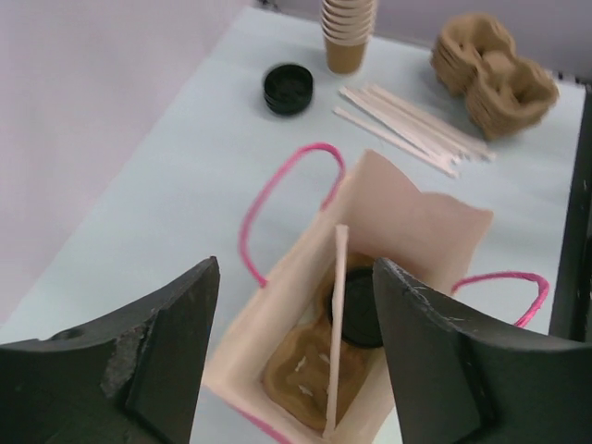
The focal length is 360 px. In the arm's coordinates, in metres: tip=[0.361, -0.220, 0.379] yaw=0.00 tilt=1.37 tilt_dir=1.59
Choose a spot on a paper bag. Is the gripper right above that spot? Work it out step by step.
Paper bag: pixel (426, 231)
Spot straight below the gripper: (316, 359)
Offset right in the image ≈ 0.106 m
Offset up in the image ≈ 0.087 m
Image right, in the arm's axes = (cos(yaw), sin(yaw)) = (cos(0.00), sin(0.00)) = (1.000, 0.000)
Image up, in the arm's axes = (-sin(yaw), cos(yaw)) = (0.000, 1.000)
Move = offset right × image right + offset up × image up = 0.106 × (1.000, 0.000) + 0.087 × (0.000, 1.000) = (0.106, 0.087) m
Target = tip + move = (0.361, -0.220) + (0.106, 0.087) = (0.467, -0.133) m
Length of the move = √(0.106² + 0.087²) = 0.137 m
Lined up (within 0.02 m)? 0.137 ≥ 0.02, so no
